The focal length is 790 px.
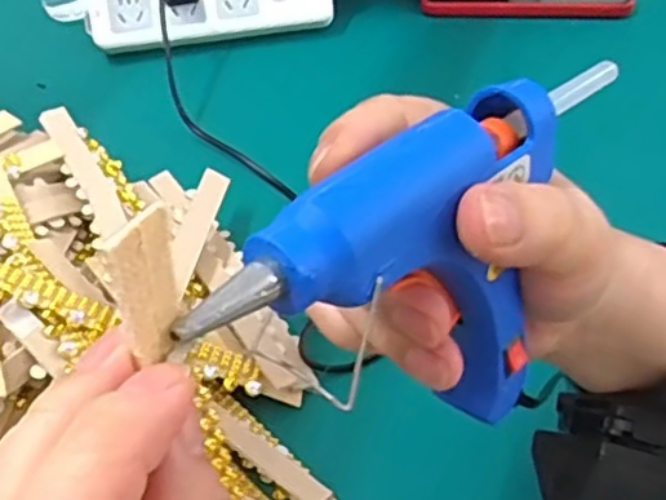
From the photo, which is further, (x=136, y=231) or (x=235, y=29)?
(x=235, y=29)

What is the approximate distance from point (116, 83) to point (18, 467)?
1.852 ft

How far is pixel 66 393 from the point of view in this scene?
0.447 ft

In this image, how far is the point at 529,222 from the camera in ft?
0.64

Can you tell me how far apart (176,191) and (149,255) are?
394mm

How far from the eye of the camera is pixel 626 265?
0.860 ft

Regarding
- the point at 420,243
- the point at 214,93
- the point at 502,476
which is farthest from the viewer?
the point at 214,93

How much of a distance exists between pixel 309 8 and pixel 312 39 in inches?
0.93

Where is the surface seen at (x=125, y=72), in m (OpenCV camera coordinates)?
(-0.168, -0.143, 0.643)

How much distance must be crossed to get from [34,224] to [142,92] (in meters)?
0.22

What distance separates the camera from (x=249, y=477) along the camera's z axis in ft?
1.27

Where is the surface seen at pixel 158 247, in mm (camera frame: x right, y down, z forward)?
(-31, 0, 142)

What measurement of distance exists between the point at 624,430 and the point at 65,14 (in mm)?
584

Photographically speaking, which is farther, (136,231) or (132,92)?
(132,92)

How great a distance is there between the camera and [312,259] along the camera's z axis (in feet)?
0.54

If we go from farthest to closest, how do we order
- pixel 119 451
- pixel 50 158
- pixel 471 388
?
pixel 50 158, pixel 471 388, pixel 119 451

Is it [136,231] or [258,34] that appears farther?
[258,34]

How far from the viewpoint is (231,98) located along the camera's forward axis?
62.4cm

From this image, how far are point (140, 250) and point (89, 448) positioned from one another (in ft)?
0.12

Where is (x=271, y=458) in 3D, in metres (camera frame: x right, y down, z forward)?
(-0.030, 0.102, 0.383)

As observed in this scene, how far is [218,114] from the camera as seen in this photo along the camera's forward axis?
62.1cm

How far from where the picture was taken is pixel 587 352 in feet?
0.92

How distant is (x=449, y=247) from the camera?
0.19 meters
